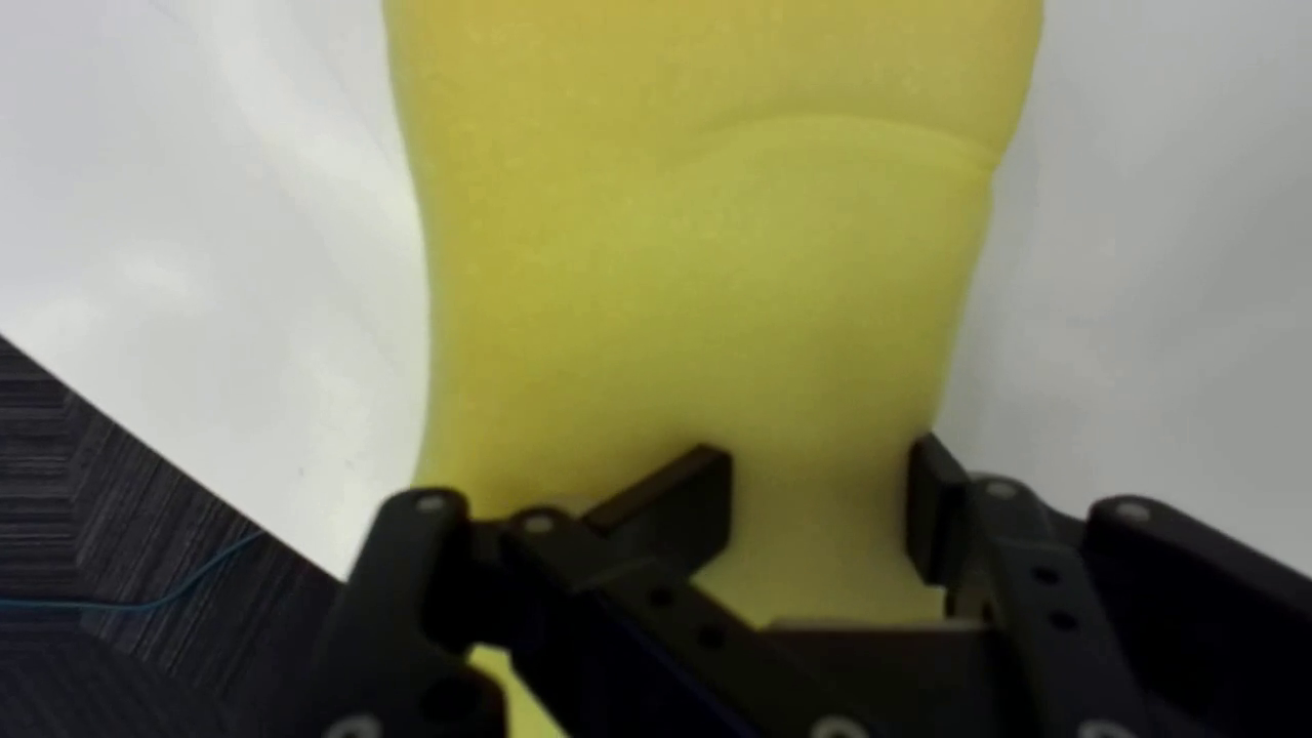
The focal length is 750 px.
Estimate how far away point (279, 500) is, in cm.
21.4
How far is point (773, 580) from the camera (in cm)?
16.8
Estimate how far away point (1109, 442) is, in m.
0.221
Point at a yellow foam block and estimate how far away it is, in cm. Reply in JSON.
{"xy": [703, 165], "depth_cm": 15.0}
